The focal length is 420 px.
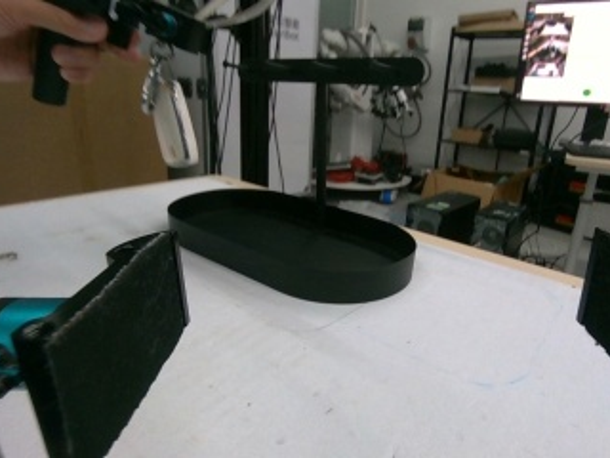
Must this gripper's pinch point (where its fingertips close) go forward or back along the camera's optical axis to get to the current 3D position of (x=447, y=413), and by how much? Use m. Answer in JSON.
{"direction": "forward", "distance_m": 0.115}

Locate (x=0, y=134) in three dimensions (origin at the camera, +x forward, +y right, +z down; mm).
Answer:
(1630, -1130, -353)

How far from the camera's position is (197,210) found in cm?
54.0

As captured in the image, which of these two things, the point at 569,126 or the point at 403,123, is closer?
the point at 569,126

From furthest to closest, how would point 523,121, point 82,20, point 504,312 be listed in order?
1. point 523,121
2. point 504,312
3. point 82,20

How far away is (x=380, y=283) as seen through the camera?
340mm

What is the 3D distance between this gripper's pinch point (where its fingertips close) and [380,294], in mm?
242

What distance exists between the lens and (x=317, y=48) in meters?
2.931

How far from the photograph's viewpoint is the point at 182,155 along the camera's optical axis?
1.081 feet

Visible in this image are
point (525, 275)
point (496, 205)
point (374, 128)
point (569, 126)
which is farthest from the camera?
point (374, 128)

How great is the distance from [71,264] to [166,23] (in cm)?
23.8

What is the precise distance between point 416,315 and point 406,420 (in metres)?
0.113

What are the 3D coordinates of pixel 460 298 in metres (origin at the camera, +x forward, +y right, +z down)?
(0.351, 0.135, 0.061)

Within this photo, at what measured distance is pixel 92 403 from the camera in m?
0.063

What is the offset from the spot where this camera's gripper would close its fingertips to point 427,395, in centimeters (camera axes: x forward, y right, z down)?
(12.8, 5.5, 9.2)

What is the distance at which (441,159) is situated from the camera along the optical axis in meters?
3.440

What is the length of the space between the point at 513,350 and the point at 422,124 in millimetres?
3446

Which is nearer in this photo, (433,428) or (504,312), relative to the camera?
(433,428)

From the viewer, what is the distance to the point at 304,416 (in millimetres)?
224

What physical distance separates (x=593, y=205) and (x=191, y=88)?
195.6cm

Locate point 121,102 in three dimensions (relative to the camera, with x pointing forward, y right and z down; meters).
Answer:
(1.892, -0.808, -0.561)

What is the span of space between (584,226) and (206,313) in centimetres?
171.0

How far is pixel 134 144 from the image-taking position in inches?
78.09

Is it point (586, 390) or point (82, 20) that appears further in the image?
point (82, 20)

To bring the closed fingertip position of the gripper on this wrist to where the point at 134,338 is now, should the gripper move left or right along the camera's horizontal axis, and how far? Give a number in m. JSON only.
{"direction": "left", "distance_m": 0.047}

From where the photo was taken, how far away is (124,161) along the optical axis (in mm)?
1977

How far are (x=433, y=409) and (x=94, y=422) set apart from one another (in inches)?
8.20
